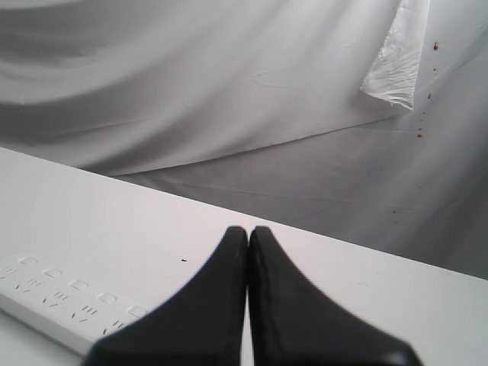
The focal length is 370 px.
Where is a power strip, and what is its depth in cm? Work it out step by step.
Position in the image: (70, 309)
Edges: (49, 336), (77, 277)
Apparent size = sqrt((77 - 49)^2 + (336 - 277)^2) = 65 px
Physical size ≈ 7.6 cm
Depth = focal length * physical size / apparent size = 370 * 7.6 / 65 = 43.3 cm
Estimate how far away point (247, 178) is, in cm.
131.2
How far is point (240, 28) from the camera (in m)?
1.167
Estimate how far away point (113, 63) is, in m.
1.322
